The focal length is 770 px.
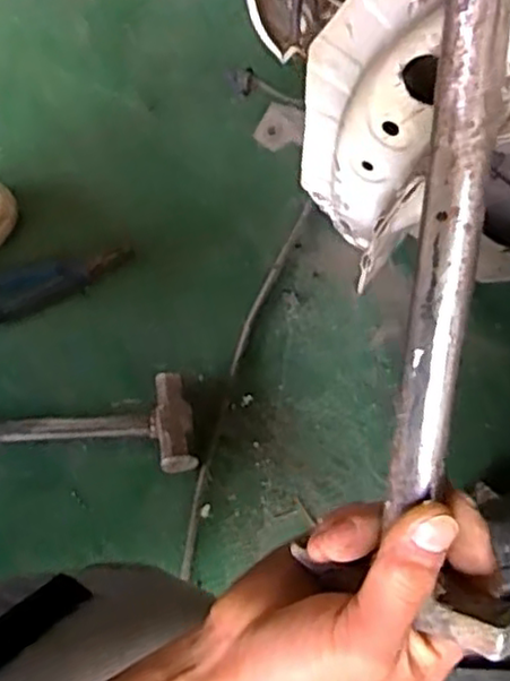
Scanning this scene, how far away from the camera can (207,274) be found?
3.175 ft

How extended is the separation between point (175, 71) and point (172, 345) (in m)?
0.432

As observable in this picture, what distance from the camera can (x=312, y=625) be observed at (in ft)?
0.956

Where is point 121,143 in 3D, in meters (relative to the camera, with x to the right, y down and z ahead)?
(-0.180, -0.263, 1.061)

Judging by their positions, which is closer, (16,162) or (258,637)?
(258,637)

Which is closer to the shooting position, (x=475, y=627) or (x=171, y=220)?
(x=475, y=627)

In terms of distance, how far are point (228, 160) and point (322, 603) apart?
0.826m

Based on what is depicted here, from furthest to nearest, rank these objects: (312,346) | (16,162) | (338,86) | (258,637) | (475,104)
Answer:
(16,162)
(312,346)
(338,86)
(258,637)
(475,104)

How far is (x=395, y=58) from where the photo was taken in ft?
1.112

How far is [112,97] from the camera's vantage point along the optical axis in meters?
1.093

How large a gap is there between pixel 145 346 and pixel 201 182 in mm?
245

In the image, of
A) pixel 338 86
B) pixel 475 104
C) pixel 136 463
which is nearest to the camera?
pixel 475 104

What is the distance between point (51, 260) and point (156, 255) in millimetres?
129

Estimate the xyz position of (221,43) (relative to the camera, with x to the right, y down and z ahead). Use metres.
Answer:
(-0.049, -0.419, 1.137)

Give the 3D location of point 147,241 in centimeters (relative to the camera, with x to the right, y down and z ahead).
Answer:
(-13.6, -12.3, 98.7)

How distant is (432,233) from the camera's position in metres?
0.281

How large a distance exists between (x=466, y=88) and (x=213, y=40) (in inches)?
37.42

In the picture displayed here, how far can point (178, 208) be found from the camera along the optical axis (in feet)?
3.308

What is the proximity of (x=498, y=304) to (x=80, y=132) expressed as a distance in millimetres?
599

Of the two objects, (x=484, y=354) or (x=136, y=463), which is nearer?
(x=136, y=463)

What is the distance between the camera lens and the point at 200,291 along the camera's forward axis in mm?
960

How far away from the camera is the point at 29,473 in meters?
0.833

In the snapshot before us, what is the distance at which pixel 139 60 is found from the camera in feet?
3.721
